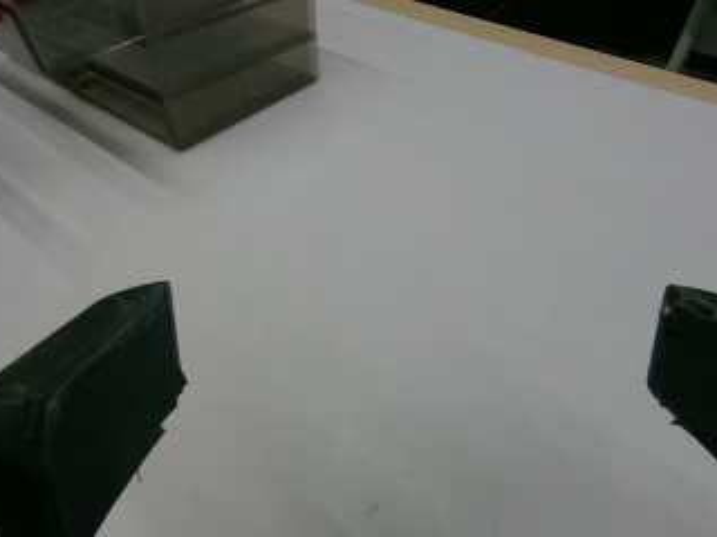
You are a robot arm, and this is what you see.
<question>depth check: the spot at x=440, y=446 vs the box at x=187, y=57, which is farther
Reply in plain English.</question>
<answer>In this photo, of the spot at x=440, y=446 and the box at x=187, y=57, the more distant one is the box at x=187, y=57.</answer>
<question>What is the distance between the camera and the spot at x=299, y=236? Round it. Reply in plain English.</question>
<answer>In this image, the depth of the spot at x=299, y=236 is roughly 26 cm.</answer>
<question>Does the spot at x=637, y=312 lie beyond 30 cm of the camera? Reply YES or NO.</question>
<answer>NO</answer>
<question>Camera distance of the spot at x=646, y=133? Round it. Reply in plain English.</question>
<answer>The spot at x=646, y=133 sits 33 cm from the camera.</answer>
<question>If I drew a straight line from the spot at x=440, y=446 to the spot at x=276, y=50, how long would it be? Round it. Reply in plain English.</question>
<answer>The spot at x=276, y=50 lies at a distance from the spot at x=440, y=446 of about 28 cm.</answer>
<question>quick check: the spot at x=86, y=157 or the spot at x=265, y=224 closer to cam? Reply in plain English.</question>
<answer>Between the spot at x=86, y=157 and the spot at x=265, y=224, the one more in the foreground is the spot at x=265, y=224.</answer>
<question>I'd like the distance from the camera to the spot at x=276, y=50. Round it. Reply in plain English.</question>
<answer>The z-distance from the camera to the spot at x=276, y=50 is 33 cm.</answer>
